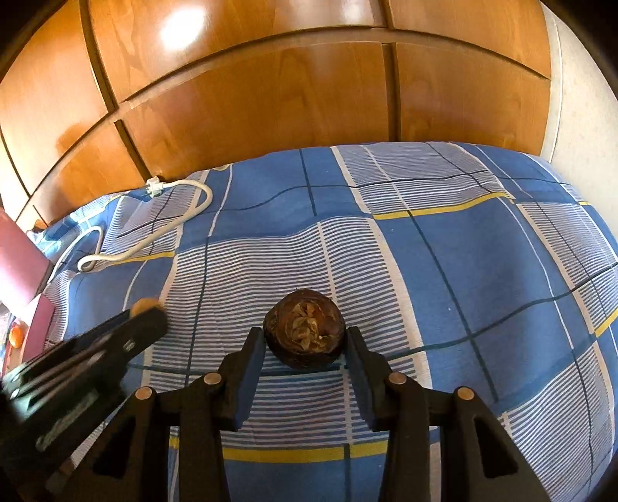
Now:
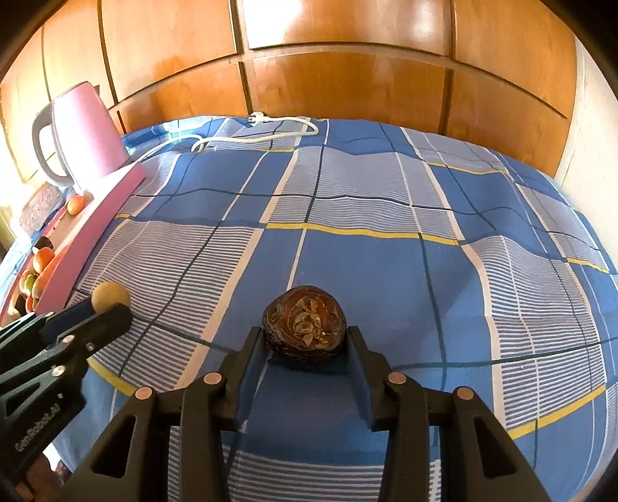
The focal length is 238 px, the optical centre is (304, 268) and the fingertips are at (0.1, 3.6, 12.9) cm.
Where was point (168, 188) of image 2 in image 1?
[70, 323]
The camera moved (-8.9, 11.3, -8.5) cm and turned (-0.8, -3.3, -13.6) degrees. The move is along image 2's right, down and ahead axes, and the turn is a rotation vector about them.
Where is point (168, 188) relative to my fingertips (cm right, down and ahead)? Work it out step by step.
Same point in image 1: (70, 323)
Lens distortion: too large to triangulate
Depth by eye ≈ 25.6 cm
Right of the camera ≈ -17.4 cm
Down from the camera ≈ -10.3 cm
Offset = (right, down, depth) - fingertips = (-17.4, -10.3, 25.6) - (0.1, 3.6, 12.9) = (-17.5, -13.9, 12.7) cm
Between the fingers? no
